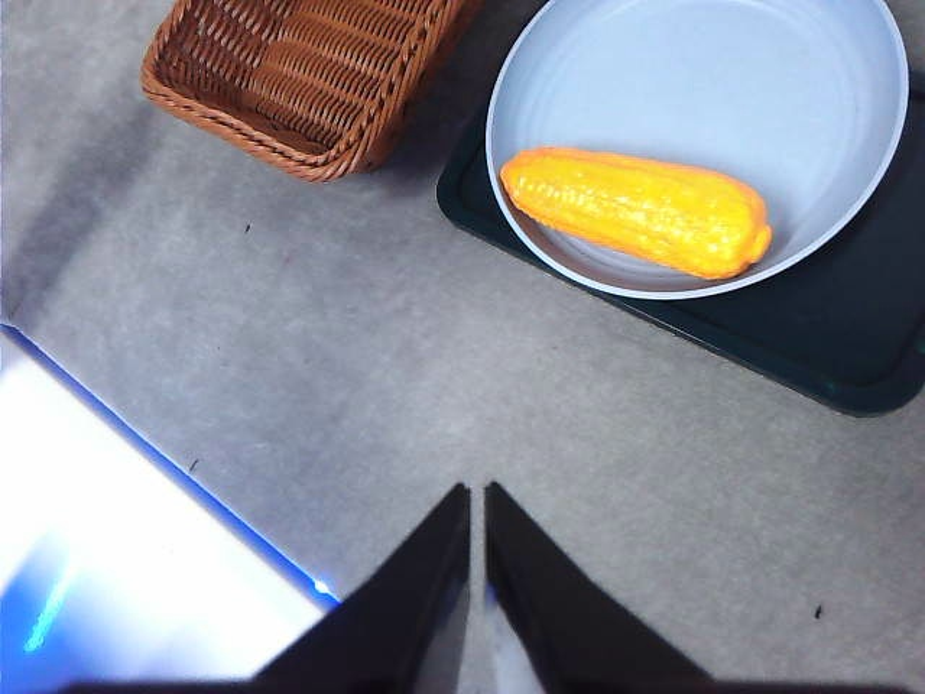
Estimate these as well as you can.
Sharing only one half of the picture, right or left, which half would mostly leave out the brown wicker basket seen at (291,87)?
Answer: right
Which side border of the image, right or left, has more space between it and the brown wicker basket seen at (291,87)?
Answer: right
